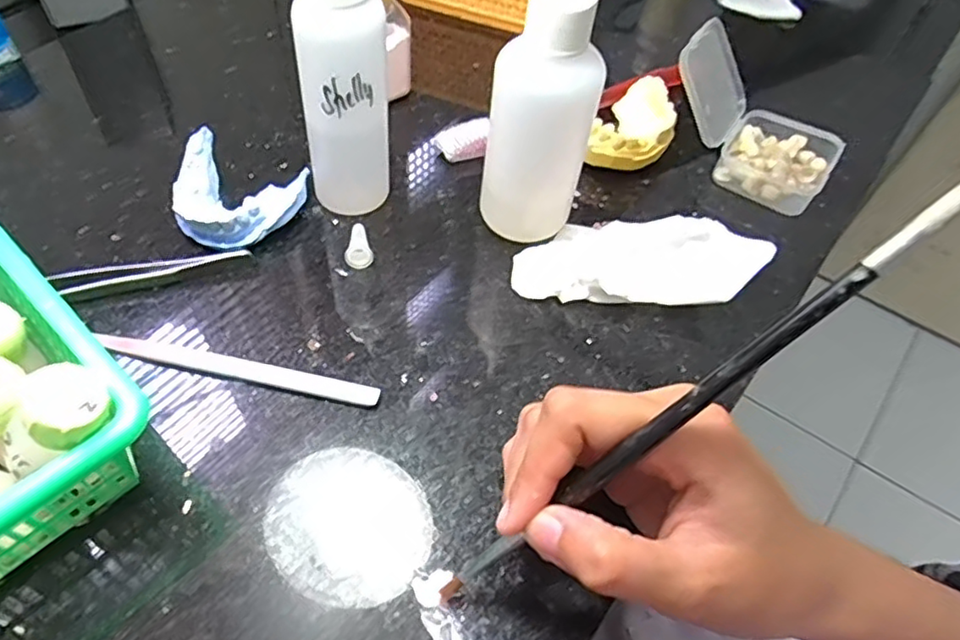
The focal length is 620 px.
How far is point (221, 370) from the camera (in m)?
0.273
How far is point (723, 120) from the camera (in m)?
0.315
